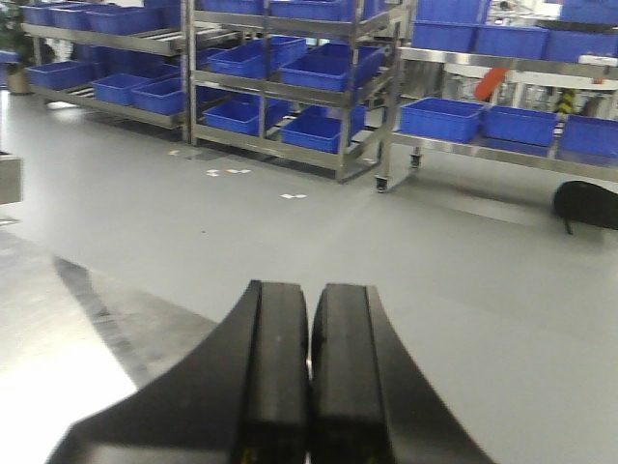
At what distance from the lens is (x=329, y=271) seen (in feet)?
6.39

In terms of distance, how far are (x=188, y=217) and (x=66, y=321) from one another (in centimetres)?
195.3

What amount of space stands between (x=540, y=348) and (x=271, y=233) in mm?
1205

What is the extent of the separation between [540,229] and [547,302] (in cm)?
75.0

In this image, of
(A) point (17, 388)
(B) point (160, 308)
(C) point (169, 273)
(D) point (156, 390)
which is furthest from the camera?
(C) point (169, 273)

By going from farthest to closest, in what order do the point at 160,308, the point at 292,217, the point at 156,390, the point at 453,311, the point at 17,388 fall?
1. the point at 292,217
2. the point at 453,311
3. the point at 160,308
4. the point at 17,388
5. the point at 156,390

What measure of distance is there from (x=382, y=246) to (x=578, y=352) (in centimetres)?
86.9

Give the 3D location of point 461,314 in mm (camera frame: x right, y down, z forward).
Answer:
(499, 327, 1502)

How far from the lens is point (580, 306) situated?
1824 mm

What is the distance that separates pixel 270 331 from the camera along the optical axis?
0.10m

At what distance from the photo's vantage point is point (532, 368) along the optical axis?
4.802 ft

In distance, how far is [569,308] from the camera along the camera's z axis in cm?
180.2

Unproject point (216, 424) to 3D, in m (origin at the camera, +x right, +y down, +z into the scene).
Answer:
(-0.012, 0.030, 0.067)

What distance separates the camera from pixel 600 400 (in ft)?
4.56

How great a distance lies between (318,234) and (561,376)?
1131 millimetres

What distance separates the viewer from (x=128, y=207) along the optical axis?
2394 mm

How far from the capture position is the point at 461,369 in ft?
4.59

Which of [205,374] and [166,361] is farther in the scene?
[166,361]

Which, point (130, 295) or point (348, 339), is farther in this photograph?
point (130, 295)

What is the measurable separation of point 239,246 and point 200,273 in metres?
0.24

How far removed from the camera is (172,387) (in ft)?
0.25

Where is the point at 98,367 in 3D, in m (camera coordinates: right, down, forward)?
(-0.155, 0.120, 0.365)

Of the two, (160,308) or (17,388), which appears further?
(160,308)
